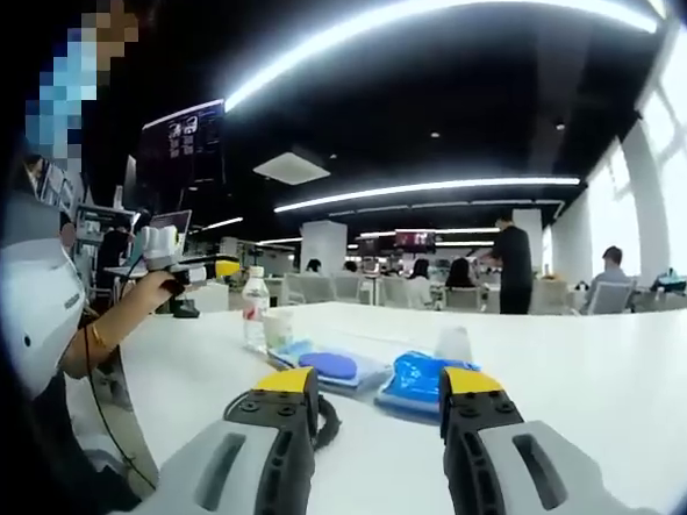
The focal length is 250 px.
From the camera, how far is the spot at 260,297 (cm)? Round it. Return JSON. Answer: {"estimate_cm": 51}
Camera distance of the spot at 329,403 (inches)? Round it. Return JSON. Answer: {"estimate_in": 10}
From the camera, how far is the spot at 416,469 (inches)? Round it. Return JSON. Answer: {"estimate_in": 6}
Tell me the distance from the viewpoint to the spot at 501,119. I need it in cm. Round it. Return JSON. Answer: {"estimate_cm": 235}
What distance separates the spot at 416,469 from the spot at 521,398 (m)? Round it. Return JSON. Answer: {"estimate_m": 0.20}
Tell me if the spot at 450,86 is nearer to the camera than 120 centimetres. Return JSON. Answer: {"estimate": false}
